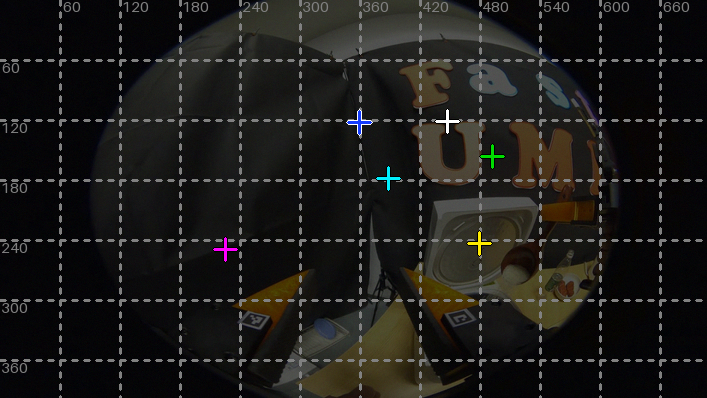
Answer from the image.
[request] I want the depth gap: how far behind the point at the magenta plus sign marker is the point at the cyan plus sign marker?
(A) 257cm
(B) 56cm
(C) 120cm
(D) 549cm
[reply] (B)
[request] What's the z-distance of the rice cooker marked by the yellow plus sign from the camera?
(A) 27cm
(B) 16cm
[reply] (A)
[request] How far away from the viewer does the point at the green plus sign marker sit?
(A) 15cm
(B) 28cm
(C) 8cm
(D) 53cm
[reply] (D)
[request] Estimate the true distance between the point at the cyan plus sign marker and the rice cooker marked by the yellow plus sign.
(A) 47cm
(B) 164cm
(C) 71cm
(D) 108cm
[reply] (C)
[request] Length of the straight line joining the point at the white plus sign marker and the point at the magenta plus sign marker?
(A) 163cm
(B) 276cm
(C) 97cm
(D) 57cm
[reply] (C)
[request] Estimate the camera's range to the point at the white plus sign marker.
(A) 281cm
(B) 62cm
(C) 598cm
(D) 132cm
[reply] (B)
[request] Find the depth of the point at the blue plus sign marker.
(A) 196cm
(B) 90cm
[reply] (B)
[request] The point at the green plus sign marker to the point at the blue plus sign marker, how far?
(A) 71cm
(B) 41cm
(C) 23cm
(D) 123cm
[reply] (A)
